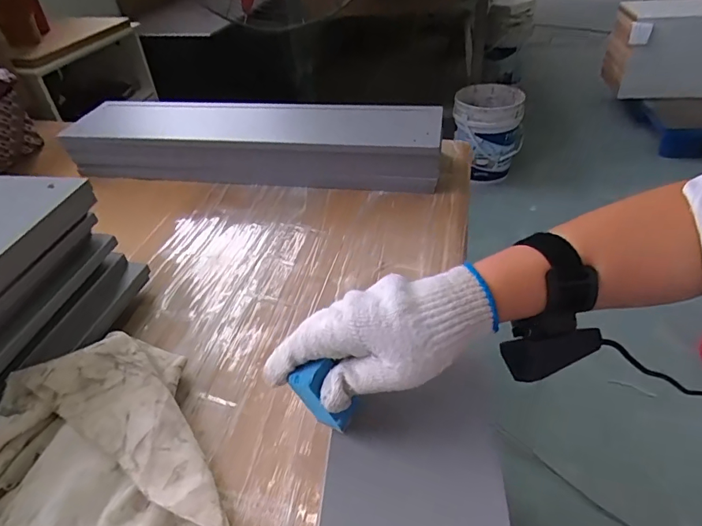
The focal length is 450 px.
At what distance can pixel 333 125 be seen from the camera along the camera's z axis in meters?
0.710

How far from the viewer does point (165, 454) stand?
33.1 centimetres

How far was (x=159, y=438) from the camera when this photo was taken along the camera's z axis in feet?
1.110

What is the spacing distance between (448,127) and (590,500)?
177.7cm

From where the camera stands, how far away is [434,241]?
0.548 metres

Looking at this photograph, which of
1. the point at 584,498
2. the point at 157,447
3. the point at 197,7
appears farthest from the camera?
the point at 197,7

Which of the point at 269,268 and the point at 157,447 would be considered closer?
the point at 157,447

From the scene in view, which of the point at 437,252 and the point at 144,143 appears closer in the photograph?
the point at 437,252

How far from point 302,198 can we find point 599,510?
1.006 metres

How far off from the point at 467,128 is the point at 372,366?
83.86 inches

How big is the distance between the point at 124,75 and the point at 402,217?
1.118m

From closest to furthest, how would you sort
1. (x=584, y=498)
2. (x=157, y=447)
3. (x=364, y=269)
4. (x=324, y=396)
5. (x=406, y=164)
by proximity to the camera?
(x=324, y=396) → (x=157, y=447) → (x=364, y=269) → (x=406, y=164) → (x=584, y=498)

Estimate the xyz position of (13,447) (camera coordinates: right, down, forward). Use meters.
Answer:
(-0.249, 0.136, 0.333)

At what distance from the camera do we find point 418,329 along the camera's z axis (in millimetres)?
277

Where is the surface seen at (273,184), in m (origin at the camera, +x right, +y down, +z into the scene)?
(-0.116, -0.118, 0.682)

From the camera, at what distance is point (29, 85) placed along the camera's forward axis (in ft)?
3.097

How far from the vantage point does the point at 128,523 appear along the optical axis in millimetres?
315

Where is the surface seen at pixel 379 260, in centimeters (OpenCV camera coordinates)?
(3.3, -0.3, 52.3)

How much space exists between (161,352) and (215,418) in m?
0.080

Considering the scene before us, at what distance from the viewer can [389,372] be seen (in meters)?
0.282

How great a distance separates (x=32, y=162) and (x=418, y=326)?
2.771ft

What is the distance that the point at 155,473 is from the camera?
0.320 m

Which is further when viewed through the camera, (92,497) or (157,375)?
(157,375)
